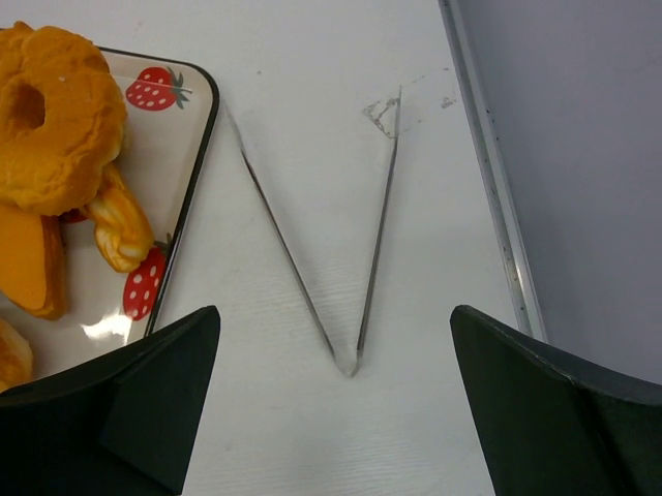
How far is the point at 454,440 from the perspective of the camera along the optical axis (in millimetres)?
339

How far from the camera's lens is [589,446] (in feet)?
0.23

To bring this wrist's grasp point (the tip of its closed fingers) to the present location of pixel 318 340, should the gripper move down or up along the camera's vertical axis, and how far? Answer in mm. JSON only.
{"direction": "down", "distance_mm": 57}

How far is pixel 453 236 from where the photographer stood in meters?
0.39

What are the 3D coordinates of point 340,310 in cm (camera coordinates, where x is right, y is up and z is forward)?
(0.1, -5.0, 36.3)

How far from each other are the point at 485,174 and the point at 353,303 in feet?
0.62

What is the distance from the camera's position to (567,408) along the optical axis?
7.7cm

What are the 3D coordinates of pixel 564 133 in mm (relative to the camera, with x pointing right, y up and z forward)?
(195, 105, 350)

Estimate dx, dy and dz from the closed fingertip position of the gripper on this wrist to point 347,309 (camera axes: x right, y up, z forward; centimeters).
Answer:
(0.8, -3.1, 21.4)

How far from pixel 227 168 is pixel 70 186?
5.43 inches

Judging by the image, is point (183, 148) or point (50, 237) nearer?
point (50, 237)

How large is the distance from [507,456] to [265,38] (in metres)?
0.45

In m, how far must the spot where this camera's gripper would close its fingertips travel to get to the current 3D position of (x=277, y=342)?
0.22

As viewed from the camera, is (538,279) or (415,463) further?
(538,279)

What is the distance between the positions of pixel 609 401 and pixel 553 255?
0.34 m

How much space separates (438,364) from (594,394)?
29.6 cm

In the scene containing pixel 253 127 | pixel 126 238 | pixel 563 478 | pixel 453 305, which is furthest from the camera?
pixel 253 127

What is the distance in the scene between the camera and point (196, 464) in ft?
1.07

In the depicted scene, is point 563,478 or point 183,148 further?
point 183,148

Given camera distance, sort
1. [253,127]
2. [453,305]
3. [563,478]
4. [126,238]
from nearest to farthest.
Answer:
[563,478] → [126,238] → [453,305] → [253,127]

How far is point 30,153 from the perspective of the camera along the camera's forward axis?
0.938ft

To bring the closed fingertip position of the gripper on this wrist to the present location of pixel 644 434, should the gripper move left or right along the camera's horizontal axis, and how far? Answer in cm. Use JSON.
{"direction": "right", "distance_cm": 4.5}

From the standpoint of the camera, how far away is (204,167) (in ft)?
1.28

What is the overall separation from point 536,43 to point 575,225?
17.4 centimetres

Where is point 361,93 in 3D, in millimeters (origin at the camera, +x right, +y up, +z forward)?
(23, 167, 421)

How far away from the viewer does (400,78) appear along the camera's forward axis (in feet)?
1.41

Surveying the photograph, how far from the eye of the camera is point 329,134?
1.335 ft
